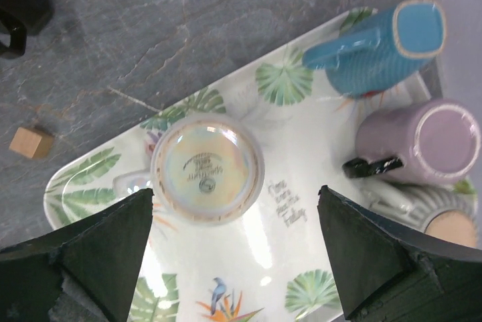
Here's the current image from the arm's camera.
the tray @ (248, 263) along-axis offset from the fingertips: 1.6in
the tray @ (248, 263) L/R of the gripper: right
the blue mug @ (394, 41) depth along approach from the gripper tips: 5.9in
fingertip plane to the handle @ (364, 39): 6.6in
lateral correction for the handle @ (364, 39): 4.5in right
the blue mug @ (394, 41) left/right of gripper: right
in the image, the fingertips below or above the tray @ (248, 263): above
